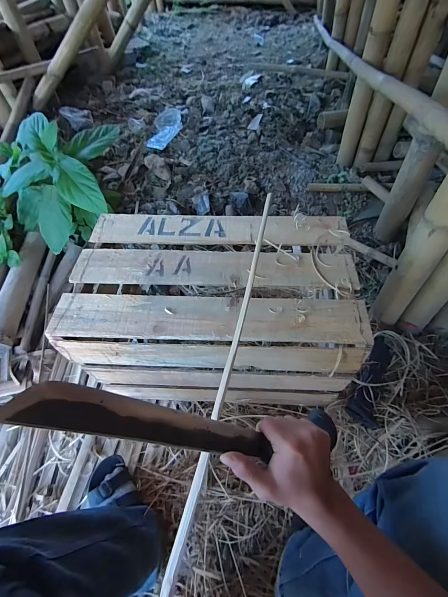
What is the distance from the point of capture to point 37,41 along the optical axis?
1742 mm

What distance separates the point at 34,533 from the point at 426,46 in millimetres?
1740

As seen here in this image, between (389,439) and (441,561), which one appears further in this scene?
(389,439)

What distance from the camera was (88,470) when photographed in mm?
715

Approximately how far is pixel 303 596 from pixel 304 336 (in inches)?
17.55

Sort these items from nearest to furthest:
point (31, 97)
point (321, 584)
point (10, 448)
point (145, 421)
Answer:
point (145, 421)
point (321, 584)
point (10, 448)
point (31, 97)

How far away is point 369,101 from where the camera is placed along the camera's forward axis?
125.3 centimetres

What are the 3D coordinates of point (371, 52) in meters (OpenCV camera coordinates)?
(0.567, -0.940, 1.141)

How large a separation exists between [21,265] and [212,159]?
1008 millimetres

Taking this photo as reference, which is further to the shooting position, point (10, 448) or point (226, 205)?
point (226, 205)

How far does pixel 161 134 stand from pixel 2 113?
0.752 m

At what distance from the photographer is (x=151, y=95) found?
6.256 feet

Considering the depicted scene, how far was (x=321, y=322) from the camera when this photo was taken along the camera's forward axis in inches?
20.43

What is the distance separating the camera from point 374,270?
1102 millimetres

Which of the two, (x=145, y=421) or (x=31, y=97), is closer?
(x=145, y=421)

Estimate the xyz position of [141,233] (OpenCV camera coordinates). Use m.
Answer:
(-0.191, -0.149, 0.683)

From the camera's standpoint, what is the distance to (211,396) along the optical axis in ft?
2.619

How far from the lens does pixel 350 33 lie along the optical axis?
5.876ft

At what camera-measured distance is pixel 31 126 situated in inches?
37.40

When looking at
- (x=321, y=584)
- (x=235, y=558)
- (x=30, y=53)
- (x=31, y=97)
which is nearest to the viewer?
(x=321, y=584)

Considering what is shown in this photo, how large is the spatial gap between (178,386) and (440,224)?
68.4 cm

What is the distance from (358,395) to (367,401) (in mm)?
24

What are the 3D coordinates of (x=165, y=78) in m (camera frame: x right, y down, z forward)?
(-0.415, -1.564, 2.137)
